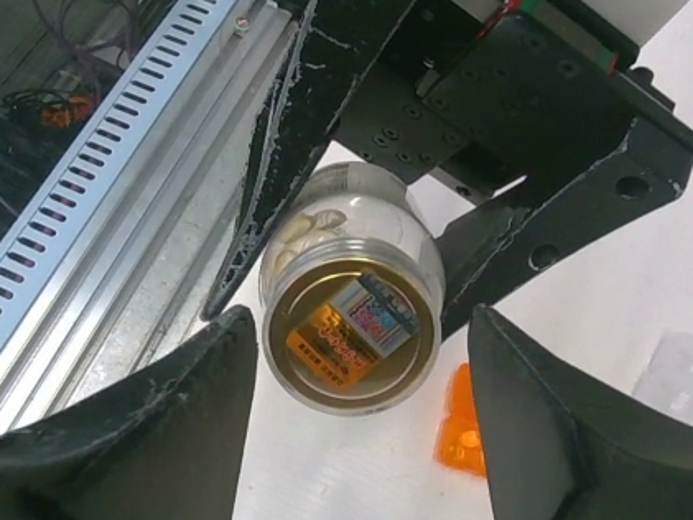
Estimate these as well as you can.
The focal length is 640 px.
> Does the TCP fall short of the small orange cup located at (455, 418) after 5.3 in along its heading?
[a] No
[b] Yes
a
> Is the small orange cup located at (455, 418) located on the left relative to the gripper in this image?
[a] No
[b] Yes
a
